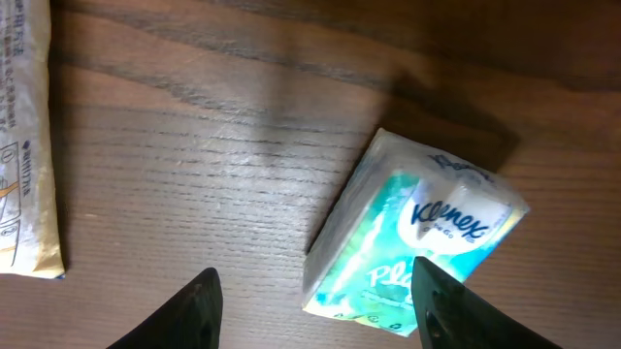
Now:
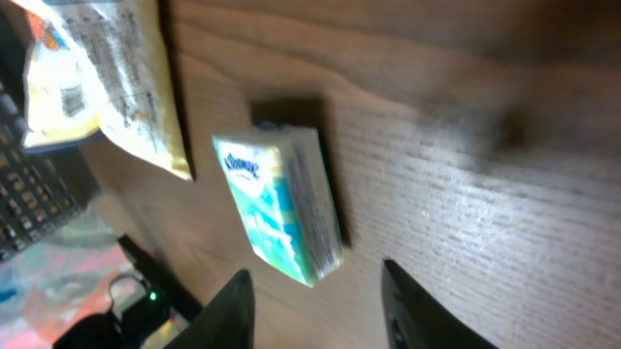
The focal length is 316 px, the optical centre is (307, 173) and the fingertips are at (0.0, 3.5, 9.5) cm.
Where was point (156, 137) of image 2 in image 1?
[24, 221]
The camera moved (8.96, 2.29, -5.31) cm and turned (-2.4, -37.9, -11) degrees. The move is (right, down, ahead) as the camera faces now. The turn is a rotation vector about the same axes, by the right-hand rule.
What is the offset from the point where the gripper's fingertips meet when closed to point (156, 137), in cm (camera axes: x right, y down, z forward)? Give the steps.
Match in image 1: (24, 221)
Lens distortion: small
With the camera's turn undone = (24, 221) rotated by (2.4, 37.9, 11) degrees = (283, 173)
Shift in x = 283 − 156 = 127 px
Pixels from centre = 283 − 307 = -24 px
Depth = (focal length × move right − pixels from centre × move ahead) / shift = (316 × 8.96 − (-24) × (-5.31)) / 127 = (2831.36 − 127.44) / 127 = 2703.92 / 127 = 21.3 cm
Right of the camera = (x − centre x) × depth / focal length = (156 − 307) × 21.3 / 316 = -10.2 cm
Down from the camera = (y − centre y) × depth / focal length = (137 − 173) × 21.3 / 316 = -2.4 cm
Offset = (right, down, depth) − fingertips = (-10.2, -2.4, 21.3) − (0.0, 3.5, 9.5) = (-10.2, -5.9, 11.8) cm
Between the fingers? no
